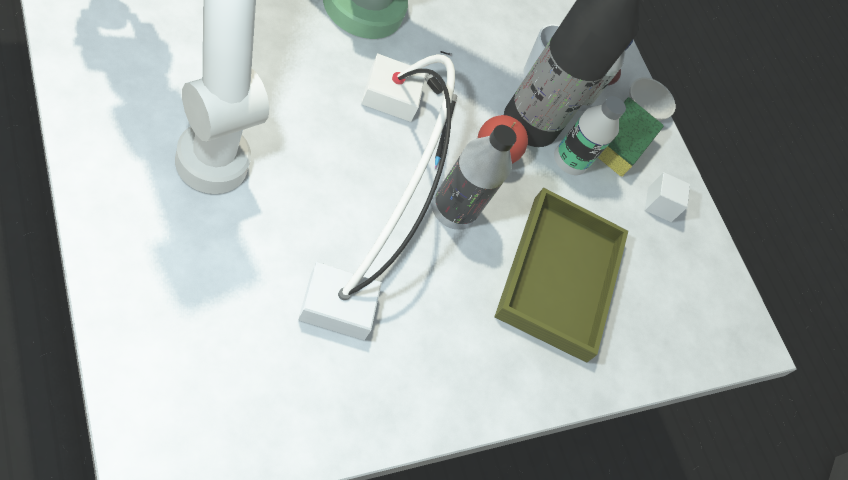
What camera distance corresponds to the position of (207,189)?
1081 millimetres

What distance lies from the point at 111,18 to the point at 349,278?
477mm

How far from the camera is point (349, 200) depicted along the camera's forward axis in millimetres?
1155

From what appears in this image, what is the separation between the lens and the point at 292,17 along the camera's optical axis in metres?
1.27

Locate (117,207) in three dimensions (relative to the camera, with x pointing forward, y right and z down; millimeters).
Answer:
(1044, -357, -38)

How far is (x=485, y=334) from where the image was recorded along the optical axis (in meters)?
1.12

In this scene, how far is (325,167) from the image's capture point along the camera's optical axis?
116.8 centimetres

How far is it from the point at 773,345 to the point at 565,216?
0.35m

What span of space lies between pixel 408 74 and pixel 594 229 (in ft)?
1.11

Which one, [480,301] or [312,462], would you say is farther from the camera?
[480,301]

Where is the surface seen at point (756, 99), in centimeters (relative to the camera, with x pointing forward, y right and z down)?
(254.0, 94.3, -39.8)

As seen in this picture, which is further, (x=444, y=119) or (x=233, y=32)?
(x=444, y=119)

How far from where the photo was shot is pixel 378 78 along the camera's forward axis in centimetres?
122.1

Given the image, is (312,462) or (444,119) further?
(444,119)

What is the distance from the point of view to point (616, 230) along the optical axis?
4.086 feet

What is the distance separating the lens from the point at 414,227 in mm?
1027

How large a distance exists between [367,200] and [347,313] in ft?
0.61
